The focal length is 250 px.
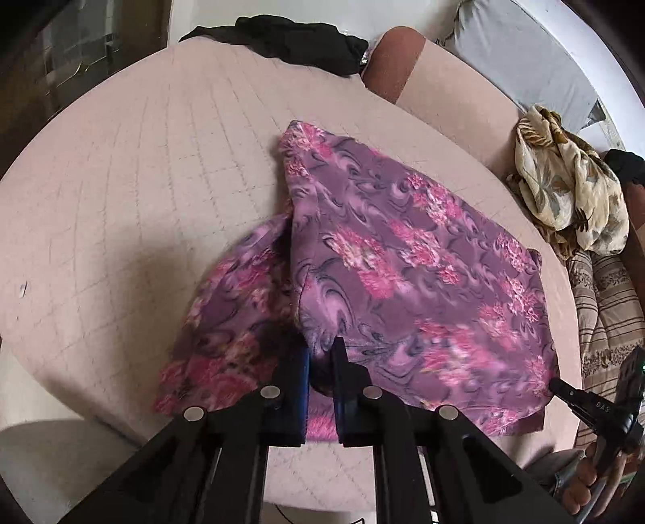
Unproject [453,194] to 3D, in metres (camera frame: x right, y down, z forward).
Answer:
(0.170, -0.103, 0.266)

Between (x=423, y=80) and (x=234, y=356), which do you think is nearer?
(x=234, y=356)

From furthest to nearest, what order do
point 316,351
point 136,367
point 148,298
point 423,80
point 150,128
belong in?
1. point 423,80
2. point 150,128
3. point 148,298
4. point 136,367
5. point 316,351

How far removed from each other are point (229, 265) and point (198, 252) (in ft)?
0.132

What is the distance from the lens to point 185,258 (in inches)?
7.23

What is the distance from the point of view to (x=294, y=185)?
0.201 m

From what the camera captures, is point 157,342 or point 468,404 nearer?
point 157,342

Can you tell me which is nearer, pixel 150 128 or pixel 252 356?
pixel 252 356

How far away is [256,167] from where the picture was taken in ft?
0.809

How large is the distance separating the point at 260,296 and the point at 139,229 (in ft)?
0.445

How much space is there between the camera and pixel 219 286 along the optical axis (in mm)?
167

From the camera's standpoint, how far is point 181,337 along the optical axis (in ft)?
0.487

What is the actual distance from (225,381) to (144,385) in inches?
2.83

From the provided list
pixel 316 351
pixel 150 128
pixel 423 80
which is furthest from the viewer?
pixel 423 80

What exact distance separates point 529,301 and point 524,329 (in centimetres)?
4.8

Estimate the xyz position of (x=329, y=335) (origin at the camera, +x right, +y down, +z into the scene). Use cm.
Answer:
(0.5, 2.9, 12.1)

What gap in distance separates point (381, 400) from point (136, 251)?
0.214m

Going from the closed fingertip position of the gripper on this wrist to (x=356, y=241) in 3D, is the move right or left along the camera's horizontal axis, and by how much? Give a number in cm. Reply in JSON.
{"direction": "right", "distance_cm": 3.2}

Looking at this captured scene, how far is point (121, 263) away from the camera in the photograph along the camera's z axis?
0.162 m

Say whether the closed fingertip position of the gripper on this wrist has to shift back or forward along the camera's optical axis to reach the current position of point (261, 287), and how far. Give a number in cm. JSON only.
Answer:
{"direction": "forward", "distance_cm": 3.8}

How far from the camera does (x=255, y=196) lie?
0.230m

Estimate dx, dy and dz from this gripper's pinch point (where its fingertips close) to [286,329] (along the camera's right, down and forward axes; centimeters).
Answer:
(-2.0, -0.2, 2.3)

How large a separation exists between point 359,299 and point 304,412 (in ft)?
0.368

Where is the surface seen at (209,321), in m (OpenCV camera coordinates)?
(-0.074, 0.030, 0.155)

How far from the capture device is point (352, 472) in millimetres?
157

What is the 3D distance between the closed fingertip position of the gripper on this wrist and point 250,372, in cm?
4.8

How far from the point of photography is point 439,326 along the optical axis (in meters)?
0.195
